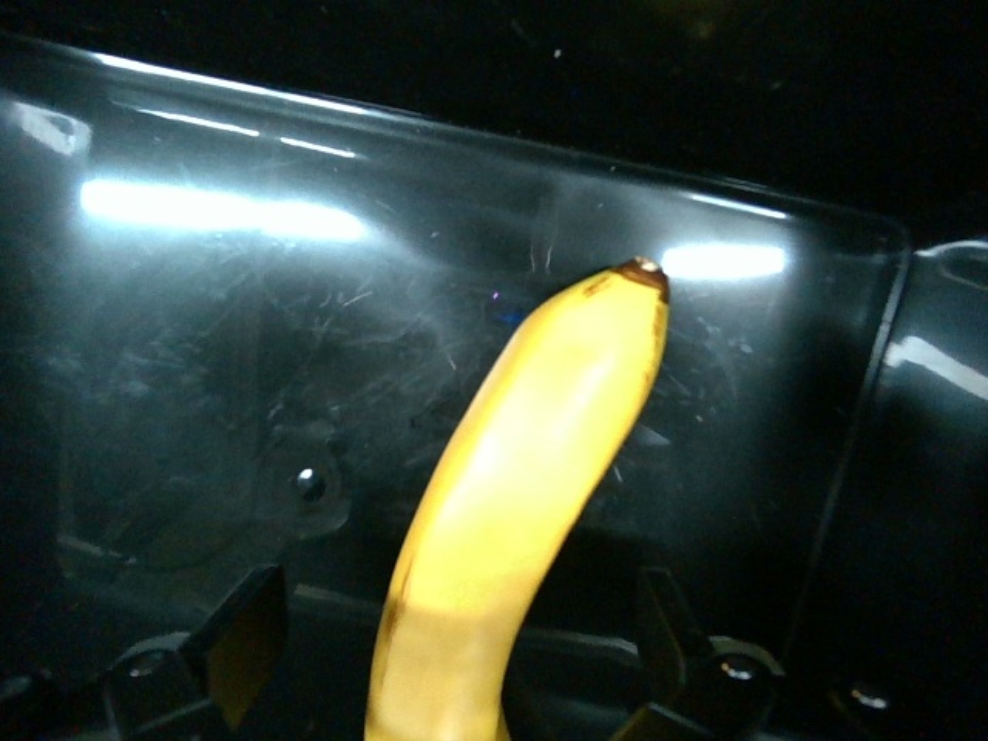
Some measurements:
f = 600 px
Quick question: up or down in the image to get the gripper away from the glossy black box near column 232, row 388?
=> Down
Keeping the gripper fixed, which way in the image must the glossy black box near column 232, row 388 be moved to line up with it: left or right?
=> Right
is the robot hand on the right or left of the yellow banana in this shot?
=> Left
